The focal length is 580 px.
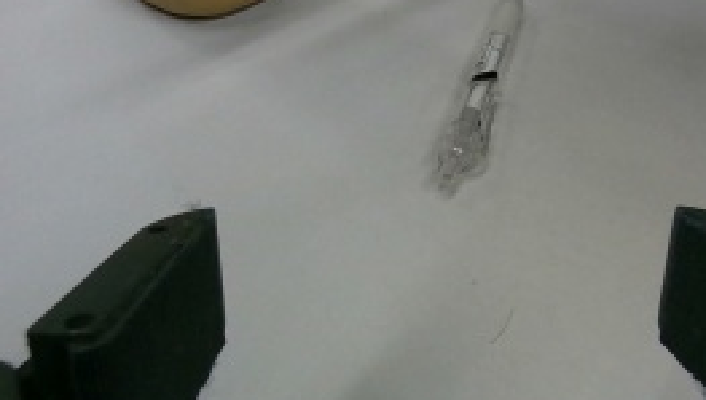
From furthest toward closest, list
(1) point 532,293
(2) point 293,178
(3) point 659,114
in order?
(3) point 659,114 → (2) point 293,178 → (1) point 532,293

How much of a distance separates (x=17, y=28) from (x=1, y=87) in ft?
0.122

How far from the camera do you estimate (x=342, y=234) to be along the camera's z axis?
0.184 meters

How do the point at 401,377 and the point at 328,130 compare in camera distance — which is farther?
the point at 328,130

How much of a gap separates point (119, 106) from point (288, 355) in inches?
4.52

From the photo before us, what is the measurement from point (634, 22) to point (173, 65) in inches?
9.14

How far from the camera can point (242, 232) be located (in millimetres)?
180

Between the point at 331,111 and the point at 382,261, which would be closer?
the point at 382,261

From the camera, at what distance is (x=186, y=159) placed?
0.652ft

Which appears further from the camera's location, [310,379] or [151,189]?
[151,189]

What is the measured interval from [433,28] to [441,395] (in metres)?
0.179

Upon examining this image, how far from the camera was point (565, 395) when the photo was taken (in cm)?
15.4

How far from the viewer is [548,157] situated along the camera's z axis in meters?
0.219

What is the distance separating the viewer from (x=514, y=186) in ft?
0.677

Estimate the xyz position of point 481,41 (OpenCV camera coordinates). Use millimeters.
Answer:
(60, -74, 269)

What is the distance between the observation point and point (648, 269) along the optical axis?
0.611ft

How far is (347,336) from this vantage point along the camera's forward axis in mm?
160

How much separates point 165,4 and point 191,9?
0.037 feet

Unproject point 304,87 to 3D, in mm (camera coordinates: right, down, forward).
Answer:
(-19, -44, 231)

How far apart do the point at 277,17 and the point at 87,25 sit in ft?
0.253

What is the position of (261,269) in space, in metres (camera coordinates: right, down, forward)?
(-0.026, 0.020, 0.172)

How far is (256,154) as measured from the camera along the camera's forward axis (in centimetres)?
20.3

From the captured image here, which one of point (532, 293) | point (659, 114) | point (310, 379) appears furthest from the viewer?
point (659, 114)
